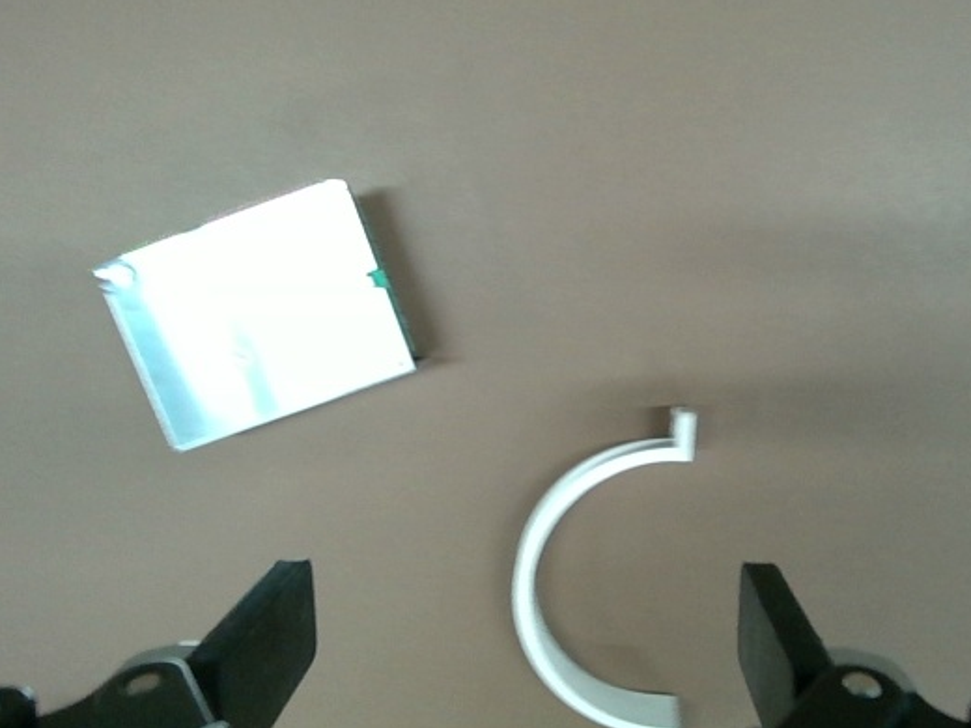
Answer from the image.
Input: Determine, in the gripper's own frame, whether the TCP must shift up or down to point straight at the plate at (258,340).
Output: Up
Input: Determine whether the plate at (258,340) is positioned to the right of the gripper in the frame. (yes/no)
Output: No
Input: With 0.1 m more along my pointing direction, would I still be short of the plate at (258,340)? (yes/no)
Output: Yes
